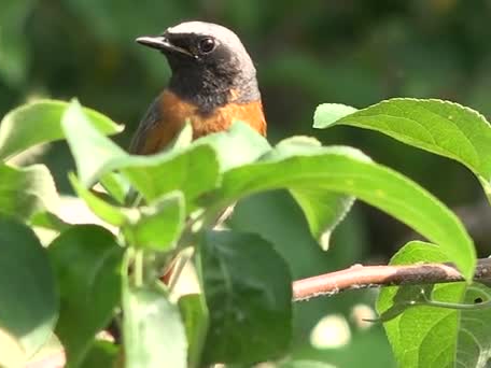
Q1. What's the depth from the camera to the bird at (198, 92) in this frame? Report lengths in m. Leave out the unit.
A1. 0.746

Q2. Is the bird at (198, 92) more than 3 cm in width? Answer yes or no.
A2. yes

